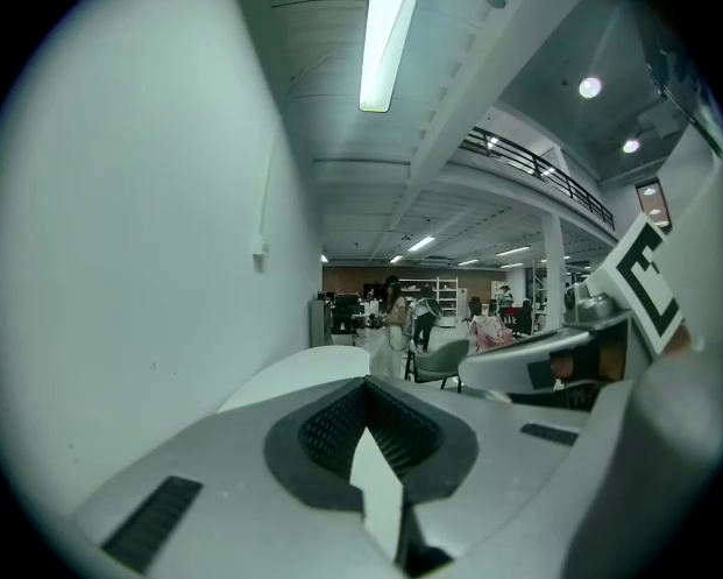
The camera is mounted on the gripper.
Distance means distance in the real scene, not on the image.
From the spot at 387,235 to the spot at 416,246 it is 0.80 meters.
From the spot at 395,326 to the spot at 293,330 it is 1.42 meters.
From the spot at 496,168 to the spot at 422,149 it is 1.24 meters.
